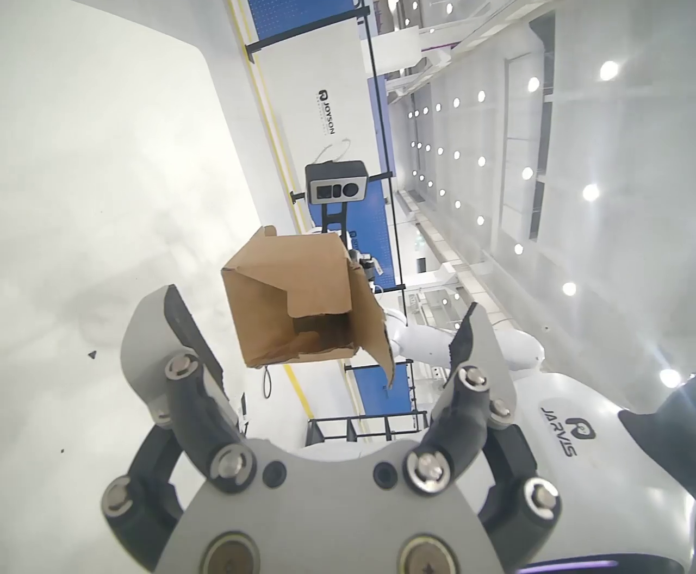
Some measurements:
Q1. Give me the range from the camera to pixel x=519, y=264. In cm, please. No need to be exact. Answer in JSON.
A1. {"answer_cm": 498}

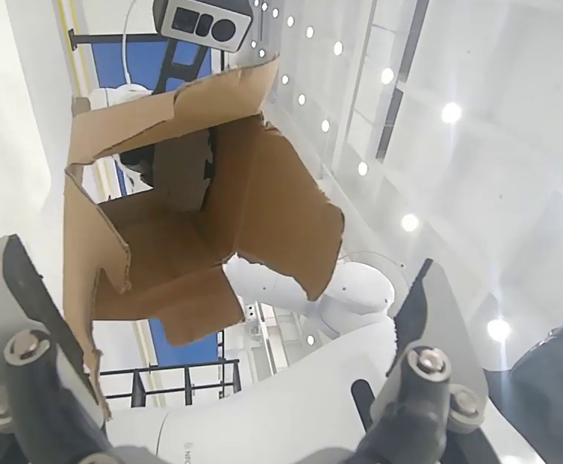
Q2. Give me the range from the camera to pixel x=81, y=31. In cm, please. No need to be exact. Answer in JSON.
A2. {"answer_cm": 248}

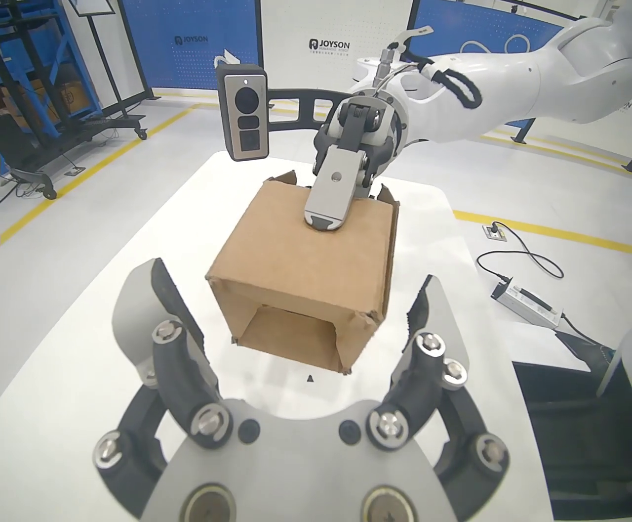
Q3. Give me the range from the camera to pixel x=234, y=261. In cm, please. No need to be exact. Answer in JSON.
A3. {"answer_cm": 11}

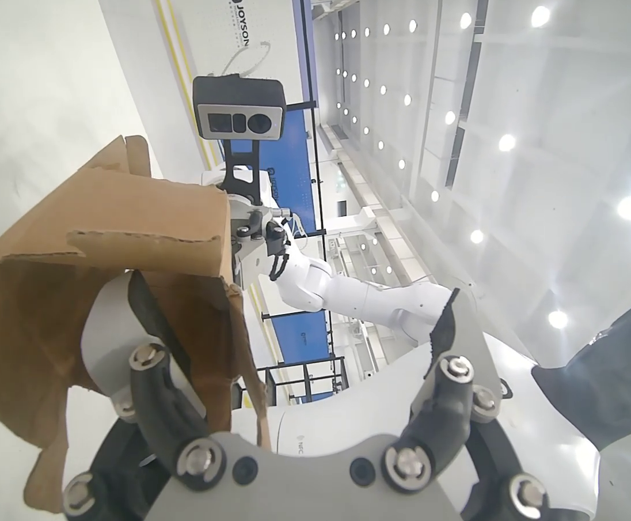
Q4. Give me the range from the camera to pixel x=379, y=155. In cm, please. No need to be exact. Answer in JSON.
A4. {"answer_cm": 703}

